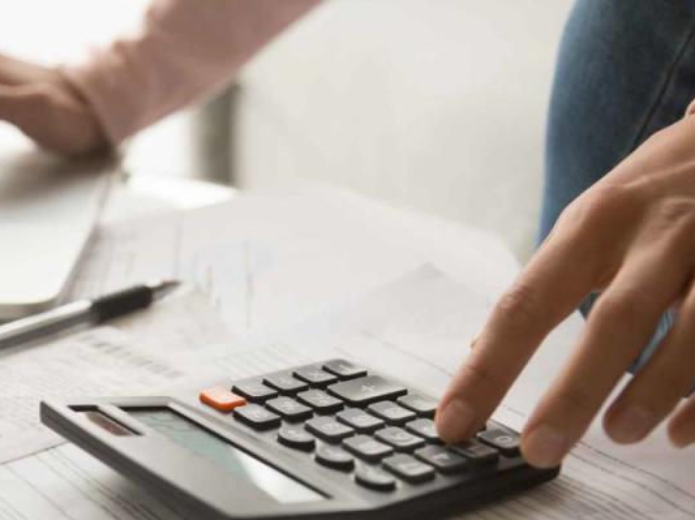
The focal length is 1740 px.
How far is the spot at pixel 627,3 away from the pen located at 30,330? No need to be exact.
343 mm
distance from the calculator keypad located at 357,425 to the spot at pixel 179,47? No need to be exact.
529 mm
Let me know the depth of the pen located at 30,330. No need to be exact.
774 mm
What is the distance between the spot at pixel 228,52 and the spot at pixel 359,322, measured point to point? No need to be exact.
398 mm
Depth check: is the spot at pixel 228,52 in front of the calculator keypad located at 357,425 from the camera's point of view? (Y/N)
N
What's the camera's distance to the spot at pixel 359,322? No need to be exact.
792 mm
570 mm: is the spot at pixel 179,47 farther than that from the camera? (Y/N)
Y
